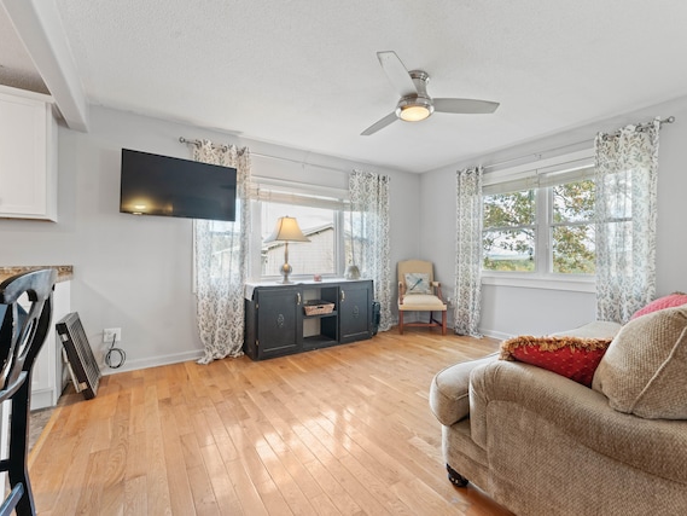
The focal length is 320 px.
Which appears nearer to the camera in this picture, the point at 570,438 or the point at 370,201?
the point at 570,438

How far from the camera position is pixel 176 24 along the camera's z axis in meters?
1.90

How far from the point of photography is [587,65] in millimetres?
2137

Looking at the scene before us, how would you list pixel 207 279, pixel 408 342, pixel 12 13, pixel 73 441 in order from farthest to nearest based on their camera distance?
1. pixel 408 342
2. pixel 207 279
3. pixel 73 441
4. pixel 12 13

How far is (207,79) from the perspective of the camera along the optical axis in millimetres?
2445

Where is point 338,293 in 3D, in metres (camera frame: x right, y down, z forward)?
(-0.05, 0.42, 3.83)

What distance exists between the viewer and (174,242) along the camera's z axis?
10.7ft

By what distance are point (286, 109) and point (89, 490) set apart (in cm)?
283

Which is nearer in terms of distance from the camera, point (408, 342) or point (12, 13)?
point (12, 13)

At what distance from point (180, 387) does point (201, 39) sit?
8.25 ft

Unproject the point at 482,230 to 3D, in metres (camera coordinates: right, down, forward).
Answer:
(1.81, -0.36, 4.04)

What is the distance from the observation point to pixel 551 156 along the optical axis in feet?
11.2

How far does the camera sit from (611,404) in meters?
0.96

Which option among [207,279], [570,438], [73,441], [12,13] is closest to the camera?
[570,438]

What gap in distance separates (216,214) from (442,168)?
10.5 ft

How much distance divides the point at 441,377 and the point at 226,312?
8.25ft

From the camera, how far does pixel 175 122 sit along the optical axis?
10.5 feet

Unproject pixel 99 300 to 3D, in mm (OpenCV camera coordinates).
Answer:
(-2147, 374, 2938)

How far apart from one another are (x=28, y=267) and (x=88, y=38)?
1.76 meters

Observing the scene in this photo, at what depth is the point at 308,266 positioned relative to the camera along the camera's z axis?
13.5 ft

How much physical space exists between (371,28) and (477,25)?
615 mm

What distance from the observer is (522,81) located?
7.76ft
